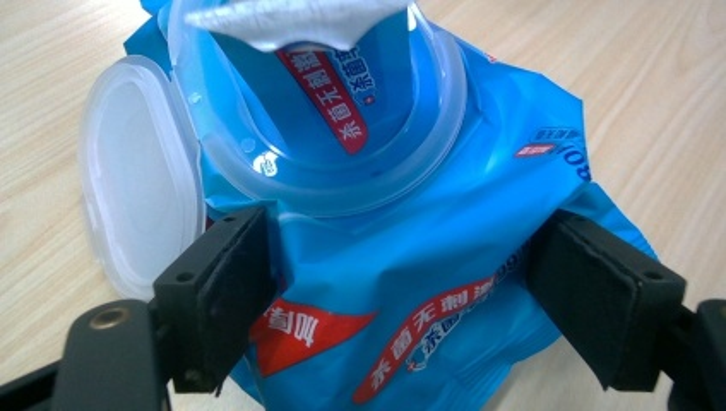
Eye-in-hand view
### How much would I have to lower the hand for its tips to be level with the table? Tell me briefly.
I'd estimate 3.4 centimeters.

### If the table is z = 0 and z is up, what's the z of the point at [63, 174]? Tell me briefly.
Its height is 0.0 centimeters.

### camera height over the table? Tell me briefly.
The camera is at 13.7 centimeters.

